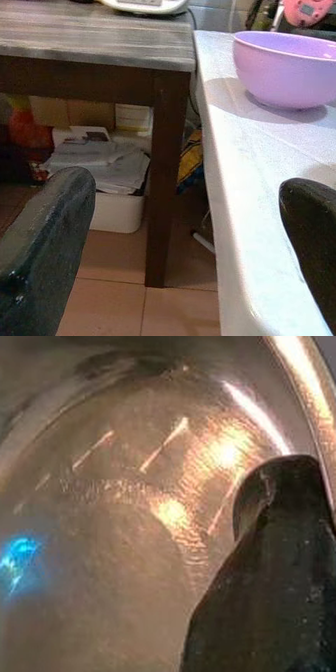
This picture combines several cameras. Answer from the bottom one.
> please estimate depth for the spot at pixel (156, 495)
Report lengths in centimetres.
14.3 centimetres.
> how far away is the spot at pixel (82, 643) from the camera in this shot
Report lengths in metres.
0.151 metres.
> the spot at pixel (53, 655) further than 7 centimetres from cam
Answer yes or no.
Yes.
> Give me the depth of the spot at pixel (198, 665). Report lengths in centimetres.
6.3 centimetres.
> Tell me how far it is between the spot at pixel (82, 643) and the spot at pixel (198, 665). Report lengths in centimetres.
9.2 centimetres.
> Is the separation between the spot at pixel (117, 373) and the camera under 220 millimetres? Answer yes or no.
Yes.
